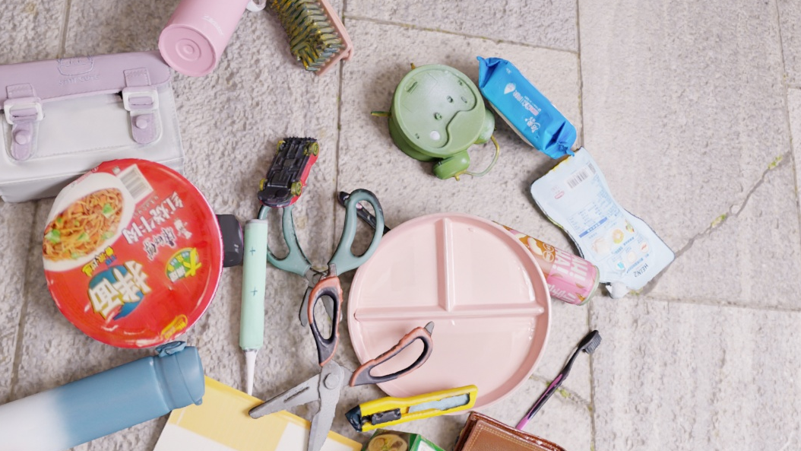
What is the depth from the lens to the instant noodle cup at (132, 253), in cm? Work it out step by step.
Edge pixels: (132, 158), (132, 348)
Physical size across the line of sight ~ 19.8 cm
Size in the image = 348 - 158 = 190 px
Focal length ~ 700 px
Depth = focal length * physical size / size in the image = 700 * 19.8 / 190 = 72.9 cm
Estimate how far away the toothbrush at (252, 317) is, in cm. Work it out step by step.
Edge pixels: (256, 218), (249, 394)
Physical size across the line of sight ~ 19.5 cm
Size in the image = sqrt((256 - 249)**2 + (394 - 218)**2) = 176 px
Depth = focal length * physical size / size in the image = 700 * 19.5 / 176 = 77.6 cm
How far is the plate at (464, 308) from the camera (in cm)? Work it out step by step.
Edge pixels: (347, 310), (551, 310)
Physical size across the line of sight ~ 23.3 cm
Size in the image = 551 - 347 = 204 px
Depth = focal length * physical size / size in the image = 700 * 23.3 / 204 = 80.0 cm
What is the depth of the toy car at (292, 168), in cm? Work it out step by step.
Edge pixels: (303, 137), (272, 207)
Physical size across the line of sight ~ 8.9 cm
Size in the image = sqrt((303 - 272)**2 + (207 - 137)**2) = 77 px
Depth = focal length * physical size / size in the image = 700 * 8.9 / 77 = 80.9 cm
